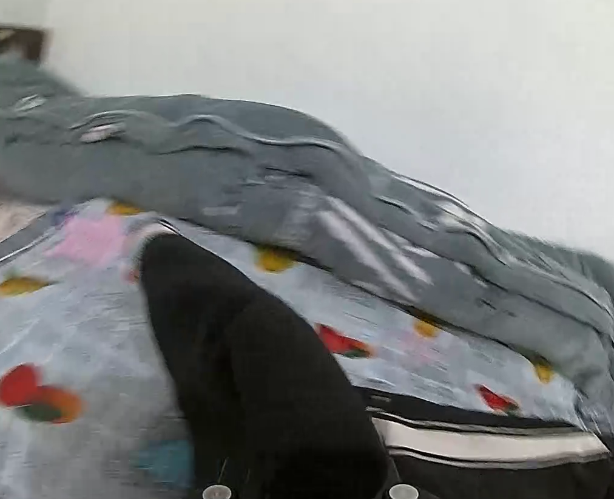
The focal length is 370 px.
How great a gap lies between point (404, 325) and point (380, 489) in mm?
455

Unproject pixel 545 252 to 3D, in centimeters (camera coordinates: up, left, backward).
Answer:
(2.0, -54.7, -73.9)

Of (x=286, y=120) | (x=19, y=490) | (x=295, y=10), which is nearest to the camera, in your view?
(x=19, y=490)

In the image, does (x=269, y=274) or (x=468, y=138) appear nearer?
(x=269, y=274)

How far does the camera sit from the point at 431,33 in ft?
2.325

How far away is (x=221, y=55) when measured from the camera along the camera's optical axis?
76.1cm

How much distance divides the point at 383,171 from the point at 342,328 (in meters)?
0.327

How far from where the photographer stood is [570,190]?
771mm

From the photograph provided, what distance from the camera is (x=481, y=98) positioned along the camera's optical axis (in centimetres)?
74.0

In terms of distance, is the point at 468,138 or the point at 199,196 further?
the point at 468,138

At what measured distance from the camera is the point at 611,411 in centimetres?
47.4

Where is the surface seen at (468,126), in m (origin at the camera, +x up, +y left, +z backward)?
(0.293, -0.357, -0.763)

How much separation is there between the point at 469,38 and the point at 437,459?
2.761ft

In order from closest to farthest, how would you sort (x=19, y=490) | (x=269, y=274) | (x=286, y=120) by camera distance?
(x=19, y=490) → (x=269, y=274) → (x=286, y=120)

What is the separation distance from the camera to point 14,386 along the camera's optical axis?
0.204 metres

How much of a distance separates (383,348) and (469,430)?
0.542ft

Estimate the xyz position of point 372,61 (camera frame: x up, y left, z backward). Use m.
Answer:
(0.422, -0.138, -0.743)

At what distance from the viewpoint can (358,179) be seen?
54.2 centimetres

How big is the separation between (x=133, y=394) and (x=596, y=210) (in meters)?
1.067

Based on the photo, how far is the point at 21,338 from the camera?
0.824 ft

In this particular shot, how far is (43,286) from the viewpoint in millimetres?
327

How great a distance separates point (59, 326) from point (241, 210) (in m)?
0.307
